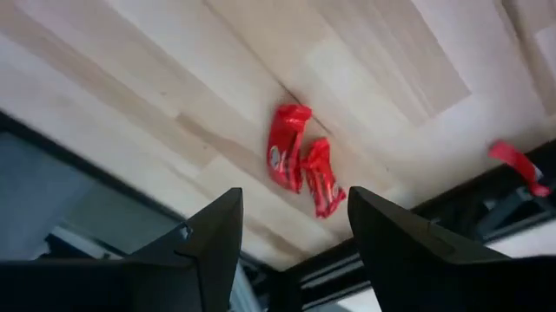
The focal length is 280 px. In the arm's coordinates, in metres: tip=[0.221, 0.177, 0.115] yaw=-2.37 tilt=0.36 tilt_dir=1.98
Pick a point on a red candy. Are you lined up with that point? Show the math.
Red candy: at (328, 194)
Going straight down, the gripper lands at: (313, 75)
Error right in the picture ≈ 0.023 m
Error up in the picture ≈ -0.099 m
Picture right, in the arm's axes = (cos(yaw), sin(yaw)) = (cos(-2.37), sin(-2.37)) = (-0.717, -0.697)
Picture up, in the arm's axes = (-sin(yaw), cos(yaw)) = (0.697, -0.717)
Move = error right * picture right + error up * picture up = 0.023 * (-0.717, -0.697) + (-0.099) * (0.697, -0.717) = (-0.085, 0.055) m
New position = tip + move = (0.221, 0.177) + (-0.085, 0.055) = (0.136, 0.232) m
Length of the move = sqrt((-0.085)^2 + 0.055^2) = 0.101 m
Lined up (within 0.02 m)? 0.101 >= 0.02, so no
